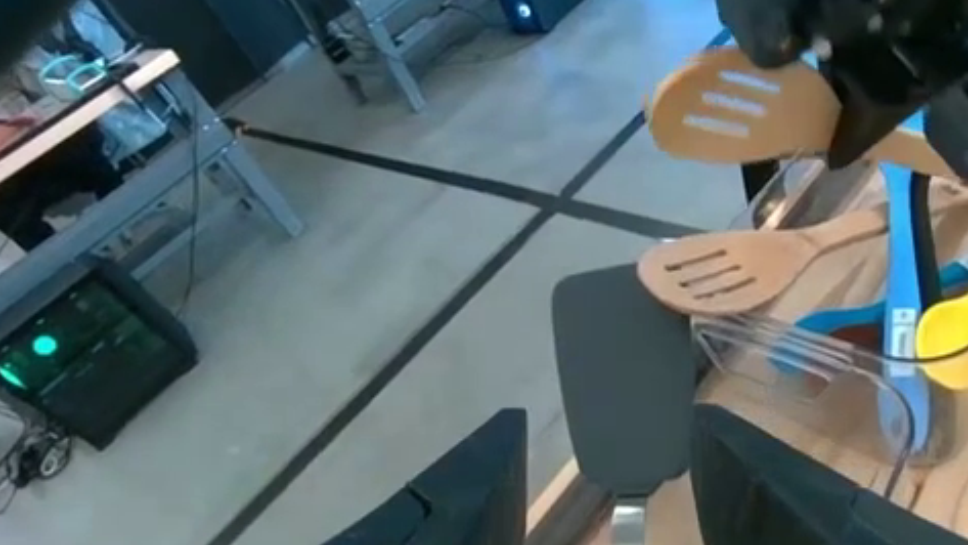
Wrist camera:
**Question:** Told to pick the object farther left in the photo, which should the robot choose: the slotted blade at (735, 113) or the yellow spoon at (962, 316)?
**Answer:** The slotted blade

**Question:** Suppose the image is mirrored across its vertical midline. Is the blue spoon at (903, 298) then left or right of centre?
**Answer:** Left

**Question:** Suppose the blue spoon at (903, 298) gets nudged to the left in the picture; would it end up more centred?
**Answer:** Yes

**Question:** Which way, leftward or rightward in the camera's view, must the yellow spoon at (962, 316) be slid to knock into the black spatula at (625, 390)?
**Answer:** Leftward

**Question:** If the image were displayed upside down on a monitor, which of the slotted blade at (735, 113) or the yellow spoon at (962, 316) would a viewer see further up the screen?
**Answer:** The yellow spoon

